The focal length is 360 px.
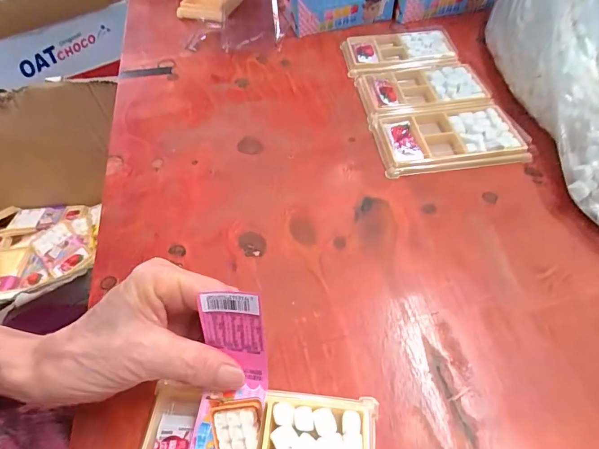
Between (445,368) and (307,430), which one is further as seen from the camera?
(445,368)

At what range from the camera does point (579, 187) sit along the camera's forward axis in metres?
0.292

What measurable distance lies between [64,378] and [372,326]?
183 millimetres

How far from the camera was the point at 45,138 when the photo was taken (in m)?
0.685

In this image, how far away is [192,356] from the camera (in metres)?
0.189

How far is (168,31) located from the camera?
66.8 cm

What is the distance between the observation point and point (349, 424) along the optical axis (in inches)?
8.08

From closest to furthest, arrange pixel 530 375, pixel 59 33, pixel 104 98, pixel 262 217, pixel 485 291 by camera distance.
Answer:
1. pixel 530 375
2. pixel 485 291
3. pixel 262 217
4. pixel 104 98
5. pixel 59 33

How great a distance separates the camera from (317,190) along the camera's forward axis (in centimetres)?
33.7

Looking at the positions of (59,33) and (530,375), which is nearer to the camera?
(530,375)

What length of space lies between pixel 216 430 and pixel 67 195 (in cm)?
77.8

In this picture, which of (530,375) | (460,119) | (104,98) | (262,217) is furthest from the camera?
(104,98)

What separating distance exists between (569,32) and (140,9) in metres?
0.671

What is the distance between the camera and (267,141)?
1.251ft

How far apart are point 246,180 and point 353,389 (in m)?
0.206

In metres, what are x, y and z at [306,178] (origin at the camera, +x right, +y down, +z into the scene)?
(0.007, -0.045, 0.349)

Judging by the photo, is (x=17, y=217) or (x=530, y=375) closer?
(x=530, y=375)

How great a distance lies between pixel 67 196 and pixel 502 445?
2.876 ft

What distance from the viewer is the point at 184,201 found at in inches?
12.92

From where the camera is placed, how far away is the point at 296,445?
201 millimetres

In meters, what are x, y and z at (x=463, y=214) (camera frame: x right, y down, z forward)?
(0.141, -0.009, 0.308)

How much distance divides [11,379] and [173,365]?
0.266ft

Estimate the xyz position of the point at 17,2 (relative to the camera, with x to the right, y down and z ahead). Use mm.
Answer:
(-1086, -853, 1382)
